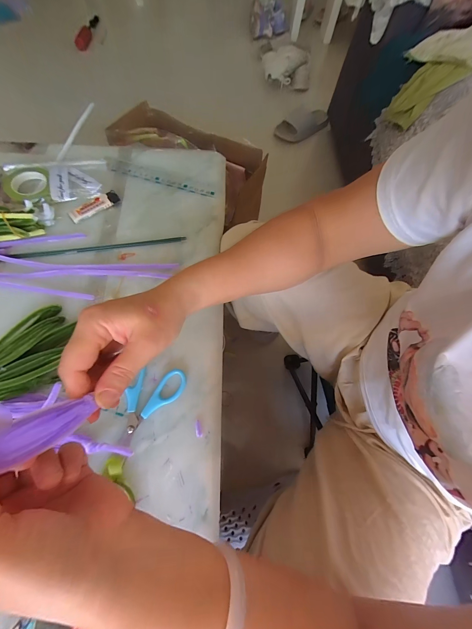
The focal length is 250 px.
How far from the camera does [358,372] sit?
45.1cm

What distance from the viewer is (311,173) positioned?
51.35 inches

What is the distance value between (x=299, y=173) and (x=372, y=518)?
4.500 ft

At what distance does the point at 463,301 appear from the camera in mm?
198

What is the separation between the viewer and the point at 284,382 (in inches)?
30.75

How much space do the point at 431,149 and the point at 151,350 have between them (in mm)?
263

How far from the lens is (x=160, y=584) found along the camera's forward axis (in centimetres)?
15.2

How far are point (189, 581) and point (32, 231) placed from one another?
0.439 metres

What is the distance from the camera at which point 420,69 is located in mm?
651

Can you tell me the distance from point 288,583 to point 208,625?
3.15 inches

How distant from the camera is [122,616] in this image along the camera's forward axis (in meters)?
0.132

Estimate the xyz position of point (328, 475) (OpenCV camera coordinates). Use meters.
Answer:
(0.133, 0.231, 0.364)

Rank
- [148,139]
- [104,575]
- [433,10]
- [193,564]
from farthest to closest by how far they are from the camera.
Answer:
[433,10]
[148,139]
[193,564]
[104,575]

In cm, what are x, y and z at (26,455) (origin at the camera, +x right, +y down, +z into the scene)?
(-12.7, 8.6, 15.5)

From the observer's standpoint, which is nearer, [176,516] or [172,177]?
[176,516]

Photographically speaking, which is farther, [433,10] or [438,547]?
[433,10]

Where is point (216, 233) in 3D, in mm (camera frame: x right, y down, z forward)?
(-31, -129, 404)

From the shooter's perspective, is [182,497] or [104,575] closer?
[104,575]

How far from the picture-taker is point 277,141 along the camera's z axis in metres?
1.104

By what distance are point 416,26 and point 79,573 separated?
1.247 metres

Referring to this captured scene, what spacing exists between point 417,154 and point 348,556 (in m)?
0.397

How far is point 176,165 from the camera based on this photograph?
1.438 ft

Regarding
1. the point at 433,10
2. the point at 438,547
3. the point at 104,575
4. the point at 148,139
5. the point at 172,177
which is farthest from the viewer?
the point at 433,10
